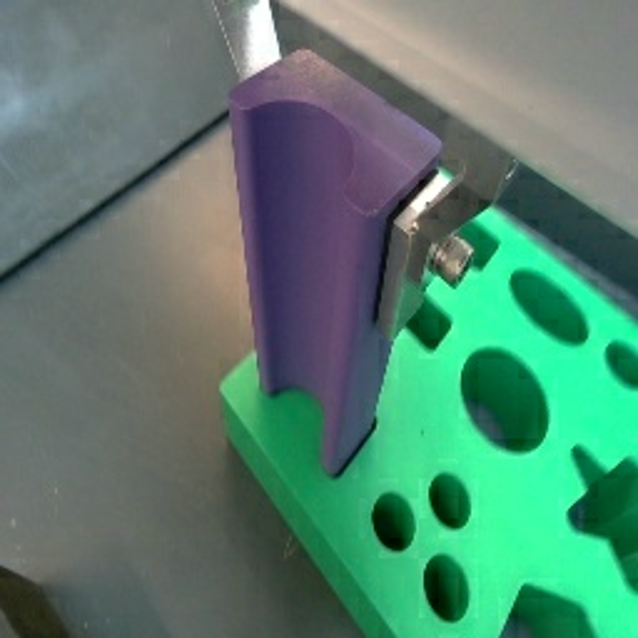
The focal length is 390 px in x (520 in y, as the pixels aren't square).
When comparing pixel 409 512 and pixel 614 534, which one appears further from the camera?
pixel 614 534

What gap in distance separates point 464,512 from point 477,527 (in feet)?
0.036

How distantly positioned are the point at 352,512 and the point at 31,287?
28.1 cm

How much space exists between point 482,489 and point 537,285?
0.455 feet

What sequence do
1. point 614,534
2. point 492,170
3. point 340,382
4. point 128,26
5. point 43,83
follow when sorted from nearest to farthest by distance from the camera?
point 492,170 < point 340,382 < point 614,534 < point 43,83 < point 128,26

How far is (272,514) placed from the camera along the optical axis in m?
0.243

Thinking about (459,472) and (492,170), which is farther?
(459,472)

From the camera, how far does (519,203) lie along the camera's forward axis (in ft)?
1.215

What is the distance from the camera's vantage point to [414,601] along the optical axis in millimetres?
182

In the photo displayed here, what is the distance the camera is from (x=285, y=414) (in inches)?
8.63

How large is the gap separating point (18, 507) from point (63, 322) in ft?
0.337

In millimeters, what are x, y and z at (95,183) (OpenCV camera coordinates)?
(-192, -90, 342)

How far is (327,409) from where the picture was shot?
0.166 metres

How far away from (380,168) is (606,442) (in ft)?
0.701

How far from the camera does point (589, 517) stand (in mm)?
246

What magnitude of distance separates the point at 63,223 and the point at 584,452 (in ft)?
1.319

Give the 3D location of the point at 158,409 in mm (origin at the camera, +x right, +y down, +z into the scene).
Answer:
(-106, 47, 268)

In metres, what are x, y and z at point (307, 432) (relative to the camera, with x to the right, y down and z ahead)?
(-0.002, 0.047, 0.216)

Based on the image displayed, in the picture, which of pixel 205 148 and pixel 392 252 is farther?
pixel 205 148

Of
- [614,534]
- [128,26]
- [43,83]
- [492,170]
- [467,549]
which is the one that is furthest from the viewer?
[128,26]

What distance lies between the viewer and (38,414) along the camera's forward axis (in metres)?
0.260

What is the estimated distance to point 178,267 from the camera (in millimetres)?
324

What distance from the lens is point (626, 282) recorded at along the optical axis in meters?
0.336
